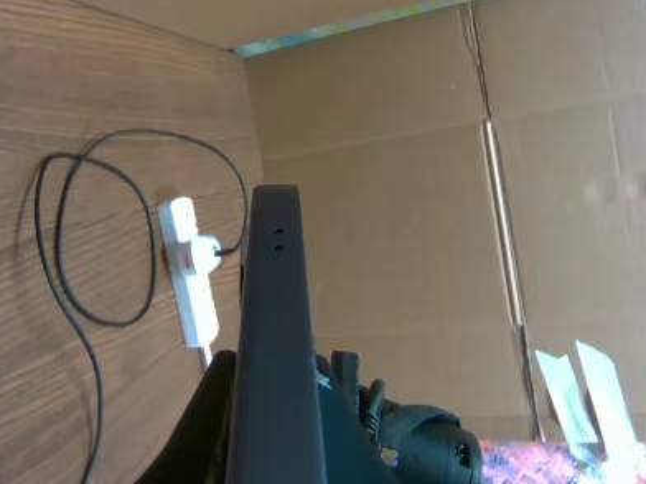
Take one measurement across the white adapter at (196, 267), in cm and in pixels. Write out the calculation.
Actual span ≈ 21.1 cm
Endpoints: (182, 196), (211, 341)
Apparent span = sqrt((211 - 182)^2 + (341 - 196)^2) = 148 px
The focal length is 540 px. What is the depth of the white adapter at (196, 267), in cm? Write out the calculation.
Depth = focal length * actual span / apparent span = 540 * 21.1 / 148 = 77.0 cm
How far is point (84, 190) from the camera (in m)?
0.603
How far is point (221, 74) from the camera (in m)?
0.995
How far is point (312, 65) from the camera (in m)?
1.054
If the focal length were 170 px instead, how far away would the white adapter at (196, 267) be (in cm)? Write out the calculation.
Depth = focal length * actual span / apparent span = 170 * 21.1 / 148 = 24.2 cm
